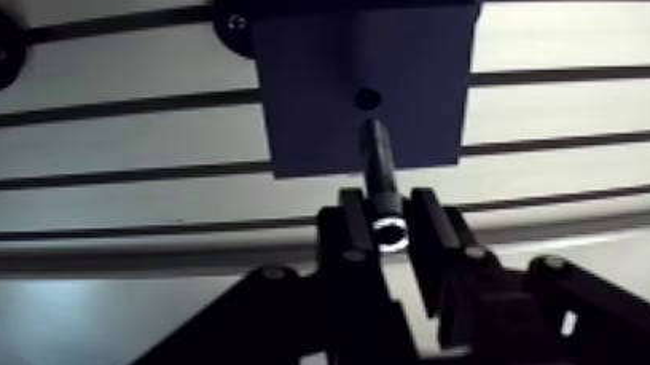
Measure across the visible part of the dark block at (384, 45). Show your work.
True span ~ 7.3 cm
Edge pixels: (255, 56), (472, 39)
Apparent span = sqrt((472 - 255)**2 + (56 - 39)**2) = 218 px
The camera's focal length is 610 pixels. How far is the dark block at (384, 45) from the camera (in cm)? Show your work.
Depth = focal length * true span / apparent span = 610 * 7.3 / 218 = 20.4 cm
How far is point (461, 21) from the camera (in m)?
0.19
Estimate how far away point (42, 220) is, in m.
0.37
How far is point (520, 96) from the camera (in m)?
0.30
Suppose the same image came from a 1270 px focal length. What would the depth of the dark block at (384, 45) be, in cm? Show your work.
Depth = focal length * true span / apparent span = 1270 * 7.3 / 218 = 42.5 cm
